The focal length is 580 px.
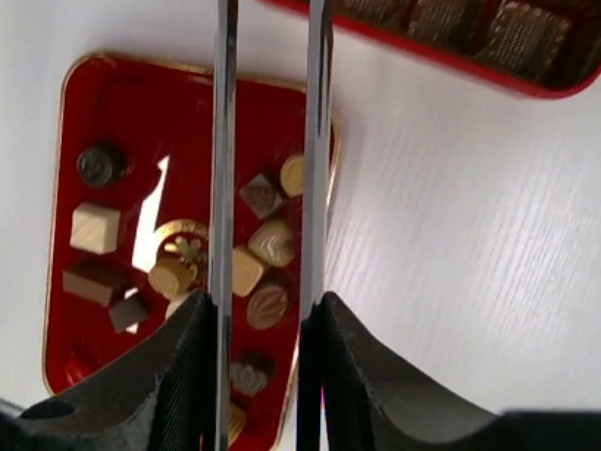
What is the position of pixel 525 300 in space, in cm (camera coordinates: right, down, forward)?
(12.7, 4.2, 32.9)

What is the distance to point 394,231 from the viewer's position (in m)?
0.334

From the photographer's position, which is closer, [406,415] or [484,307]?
[406,415]

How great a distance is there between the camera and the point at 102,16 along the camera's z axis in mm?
335

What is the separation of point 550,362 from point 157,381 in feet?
1.001

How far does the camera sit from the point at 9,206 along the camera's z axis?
37.5 centimetres

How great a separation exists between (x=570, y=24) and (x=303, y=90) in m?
0.135

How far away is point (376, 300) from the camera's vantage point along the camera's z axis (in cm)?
34.5

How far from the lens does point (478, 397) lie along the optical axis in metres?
0.348

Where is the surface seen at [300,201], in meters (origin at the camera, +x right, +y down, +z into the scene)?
(0.000, -0.013, 0.331)

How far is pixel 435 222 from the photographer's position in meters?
0.328

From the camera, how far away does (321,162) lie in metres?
0.141

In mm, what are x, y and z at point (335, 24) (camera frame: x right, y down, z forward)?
(16, -91, 263)

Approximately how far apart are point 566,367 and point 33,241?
343mm

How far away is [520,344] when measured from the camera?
0.336 metres

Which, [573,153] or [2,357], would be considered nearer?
[573,153]

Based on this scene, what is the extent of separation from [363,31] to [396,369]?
0.201m

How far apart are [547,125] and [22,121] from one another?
312mm

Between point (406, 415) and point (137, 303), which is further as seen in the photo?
point (137, 303)

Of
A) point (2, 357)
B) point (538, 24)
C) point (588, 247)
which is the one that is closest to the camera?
point (538, 24)

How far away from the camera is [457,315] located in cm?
33.8

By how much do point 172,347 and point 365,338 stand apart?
35 mm

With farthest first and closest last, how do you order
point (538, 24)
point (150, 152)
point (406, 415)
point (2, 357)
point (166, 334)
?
point (2, 357) → point (150, 152) → point (538, 24) → point (166, 334) → point (406, 415)
